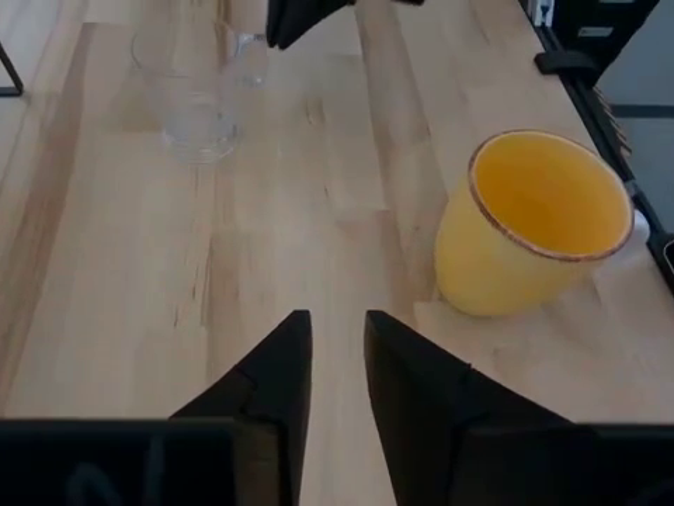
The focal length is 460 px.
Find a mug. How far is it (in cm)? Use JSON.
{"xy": [542, 217], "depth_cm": 28.8}
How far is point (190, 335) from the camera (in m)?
0.295
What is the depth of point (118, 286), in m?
0.309
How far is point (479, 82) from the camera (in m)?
0.447
